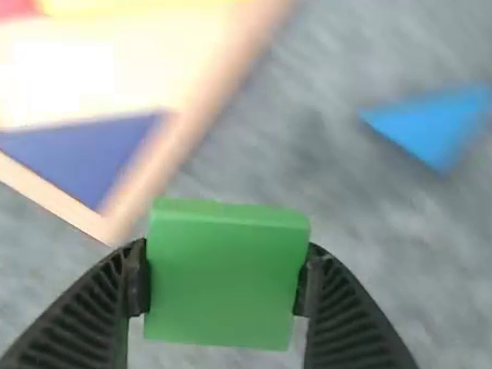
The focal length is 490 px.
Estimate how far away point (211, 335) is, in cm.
13.1
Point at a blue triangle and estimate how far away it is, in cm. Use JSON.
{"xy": [433, 126], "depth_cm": 18.4}
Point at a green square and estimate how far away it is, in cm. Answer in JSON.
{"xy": [221, 271], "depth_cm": 12.4}
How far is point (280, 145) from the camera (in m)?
0.193
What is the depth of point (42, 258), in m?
0.205
